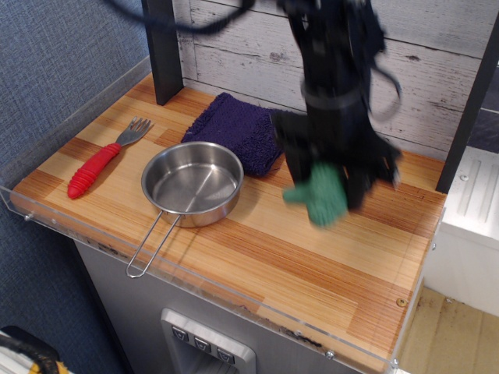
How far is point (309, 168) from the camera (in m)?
0.40
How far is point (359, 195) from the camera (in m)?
0.36
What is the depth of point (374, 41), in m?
0.29
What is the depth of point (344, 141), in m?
0.33
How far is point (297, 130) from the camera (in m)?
0.36
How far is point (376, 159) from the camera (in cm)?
34.2
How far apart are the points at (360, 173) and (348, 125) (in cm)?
3.7
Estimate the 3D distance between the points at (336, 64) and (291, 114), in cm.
8.8
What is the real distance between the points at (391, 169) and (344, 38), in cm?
10.2
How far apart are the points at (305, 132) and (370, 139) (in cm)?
4.8
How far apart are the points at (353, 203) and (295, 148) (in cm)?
6.3
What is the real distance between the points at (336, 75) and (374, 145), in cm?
7.0
